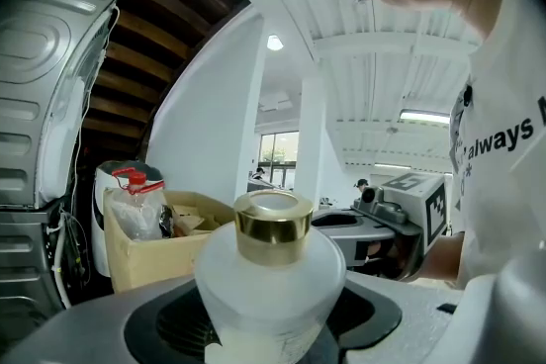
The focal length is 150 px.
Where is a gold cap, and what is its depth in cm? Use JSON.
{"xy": [273, 221], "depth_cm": 6.3}
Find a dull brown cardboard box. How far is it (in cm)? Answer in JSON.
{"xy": [136, 263], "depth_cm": 24.4}
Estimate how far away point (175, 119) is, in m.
1.312
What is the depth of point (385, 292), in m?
0.061
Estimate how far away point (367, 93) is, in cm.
180.5
